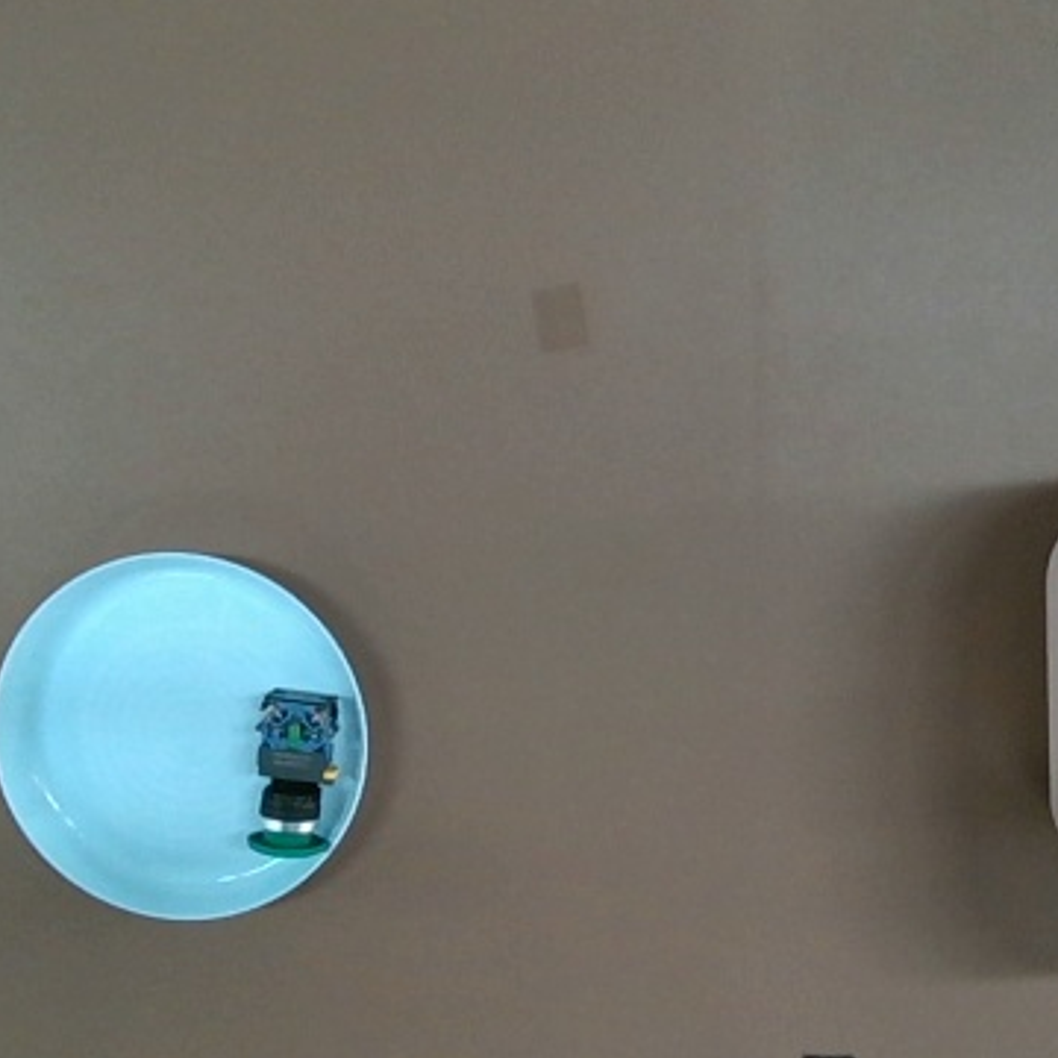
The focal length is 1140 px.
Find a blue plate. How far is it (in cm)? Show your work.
Position in the image: (136, 680)
Opposite edges: (46, 603), (314, 871)
Size in pixels = √((314 - 46)² + (871 - 603)²) = 379 px
Physical size ≈ 18.4 cm
Depth = focal length · physical size / size in pixels = 1140 · 18.4 / 379 = 55.3 cm
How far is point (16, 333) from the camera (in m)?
0.54
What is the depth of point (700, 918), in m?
0.59
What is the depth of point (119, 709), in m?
0.57
